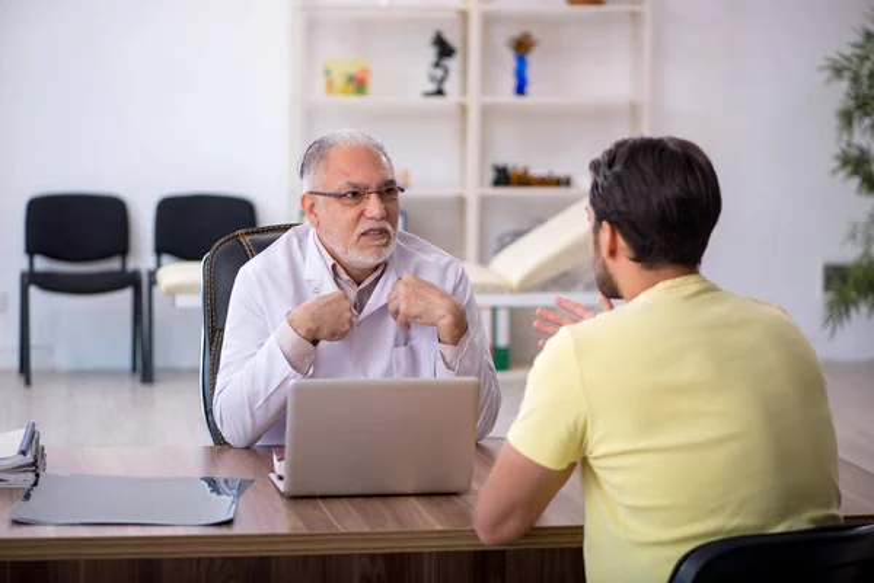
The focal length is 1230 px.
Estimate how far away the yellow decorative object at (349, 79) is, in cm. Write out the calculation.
Edges: (323, 76), (370, 76)
True span ≈ 24.1 cm
Apparent span = 370 - 323 = 47 px
Distance = focal length · true span / apparent span = 1230 · 24.1 / 47 = 630.7 cm
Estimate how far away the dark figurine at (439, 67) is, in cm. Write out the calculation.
Edges: (440, 30), (428, 96)
True span ≈ 35.1 cm
Apparent span = √((440 - 428)² + (96 - 30)²) = 67 px
Distance = focal length · true span / apparent span = 1230 · 35.1 / 67 = 644.4 cm
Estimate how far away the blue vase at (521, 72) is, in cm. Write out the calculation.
Edges: (521, 53), (521, 95)
True span ≈ 22.0 cm
Apparent span = 95 - 53 = 42 px
Distance = focal length · true span / apparent span = 1230 · 22.0 / 42 = 644.3 cm
